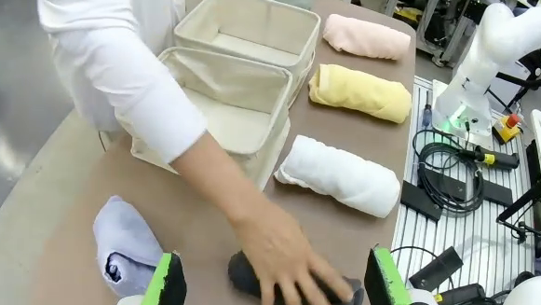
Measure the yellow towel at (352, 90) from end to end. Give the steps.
True size ≈ 23.6 cm
Edges: (311, 80), (411, 105)
Size in the image = √((411 − 311)² + (105 − 80)²) = 103 px
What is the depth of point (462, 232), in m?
0.763
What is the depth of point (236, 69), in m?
0.646
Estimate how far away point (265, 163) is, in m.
0.615
